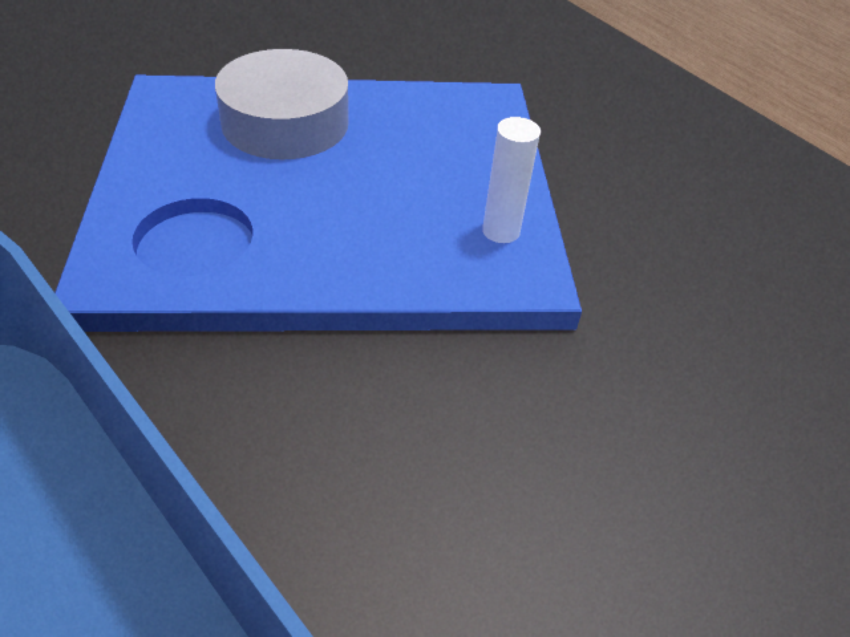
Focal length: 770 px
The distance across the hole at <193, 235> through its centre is 3.5 centimetres.
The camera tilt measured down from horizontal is 47 deg.
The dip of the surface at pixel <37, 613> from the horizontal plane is 0 deg.
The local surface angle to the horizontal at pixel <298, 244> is 0 deg.
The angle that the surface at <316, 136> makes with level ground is 90 deg.
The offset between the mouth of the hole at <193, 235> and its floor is 0.6 centimetres.
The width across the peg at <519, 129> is 1.2 centimetres.
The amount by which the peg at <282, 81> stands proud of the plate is 1.6 centimetres.
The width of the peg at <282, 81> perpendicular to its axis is 4.5 centimetres.
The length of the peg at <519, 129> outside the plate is 3.7 centimetres.
